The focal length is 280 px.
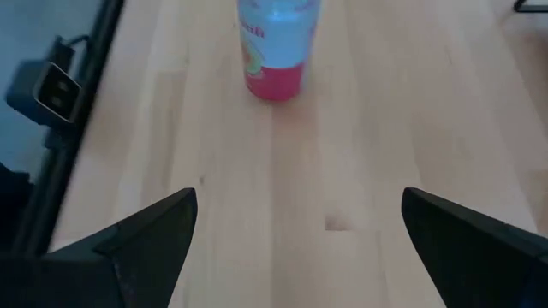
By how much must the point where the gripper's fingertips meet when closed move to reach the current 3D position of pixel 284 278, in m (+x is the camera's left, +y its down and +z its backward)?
(0.002, 0.084, -0.120)

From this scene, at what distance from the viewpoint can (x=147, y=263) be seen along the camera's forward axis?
0.070 meters

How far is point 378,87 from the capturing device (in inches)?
11.98

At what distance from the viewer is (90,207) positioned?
0.830 ft

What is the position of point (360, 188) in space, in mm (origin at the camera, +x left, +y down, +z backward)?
(-80, 32, -259)

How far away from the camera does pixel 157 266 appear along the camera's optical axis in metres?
0.075

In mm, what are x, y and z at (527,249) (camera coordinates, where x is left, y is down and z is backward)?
(-57, 21, -62)

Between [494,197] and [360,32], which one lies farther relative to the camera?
[360,32]

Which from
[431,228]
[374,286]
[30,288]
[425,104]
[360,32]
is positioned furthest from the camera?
[360,32]

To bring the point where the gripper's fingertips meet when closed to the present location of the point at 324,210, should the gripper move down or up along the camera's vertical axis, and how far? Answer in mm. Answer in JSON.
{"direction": "down", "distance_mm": 32}

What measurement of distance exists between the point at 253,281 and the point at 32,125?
0.270m

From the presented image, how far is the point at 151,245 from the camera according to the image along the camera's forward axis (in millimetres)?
71

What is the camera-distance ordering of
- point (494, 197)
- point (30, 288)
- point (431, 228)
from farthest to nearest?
point (494, 197)
point (431, 228)
point (30, 288)

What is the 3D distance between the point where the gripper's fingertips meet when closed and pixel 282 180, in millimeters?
153

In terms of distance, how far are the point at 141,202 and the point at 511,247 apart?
261 mm

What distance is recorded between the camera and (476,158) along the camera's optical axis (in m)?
0.271

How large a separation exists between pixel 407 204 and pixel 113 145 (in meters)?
0.274

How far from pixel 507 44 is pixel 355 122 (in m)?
0.222

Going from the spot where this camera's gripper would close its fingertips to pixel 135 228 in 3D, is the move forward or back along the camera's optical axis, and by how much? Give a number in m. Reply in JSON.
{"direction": "back", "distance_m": 0.040}

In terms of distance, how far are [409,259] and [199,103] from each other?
0.820 feet

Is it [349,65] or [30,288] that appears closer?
[30,288]

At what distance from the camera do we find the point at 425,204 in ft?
0.301

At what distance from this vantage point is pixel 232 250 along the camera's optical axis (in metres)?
0.238

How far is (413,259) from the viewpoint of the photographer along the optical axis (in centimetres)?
23.4

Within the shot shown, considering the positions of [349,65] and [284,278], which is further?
[349,65]

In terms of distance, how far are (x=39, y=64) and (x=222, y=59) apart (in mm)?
170

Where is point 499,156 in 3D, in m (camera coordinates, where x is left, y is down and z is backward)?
(-0.223, 0.001, -0.272)
